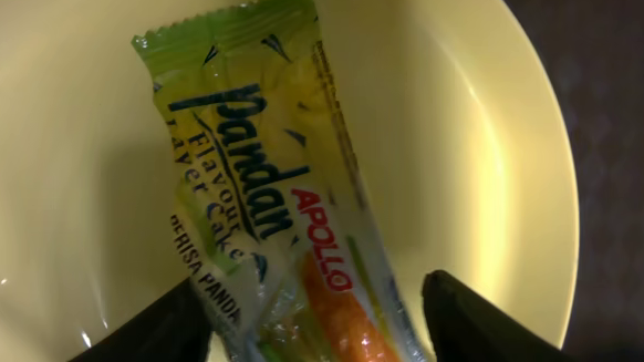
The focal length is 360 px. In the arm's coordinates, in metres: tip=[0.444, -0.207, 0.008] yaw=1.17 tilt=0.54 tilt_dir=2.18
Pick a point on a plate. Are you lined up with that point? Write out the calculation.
Plate: pixel (68, 261)
Where the gripper would land: (312, 290)
Error right in the picture: about -0.061 m
Error up in the picture: about 0.008 m
Picture right, in the arm's axes = (cos(yaw), sin(yaw)) = (cos(1.17), sin(1.17)) = (0.390, 0.921)
Picture up, in the arm's axes = (-sin(yaw), cos(yaw)) = (-0.921, 0.390)
Move = error right * picture right + error up * picture up = -0.061 * (0.390, 0.921) + 0.008 * (-0.921, 0.390) = (-0.031, -0.053) m
Goal = tip + move = (0.444, -0.207) + (-0.031, -0.053) = (0.413, -0.260) m
Length of the move = sqrt((-0.031)^2 + (-0.053)^2) = 0.061 m
Lined up (within 0.02 m)? 0.061 >= 0.02, so no
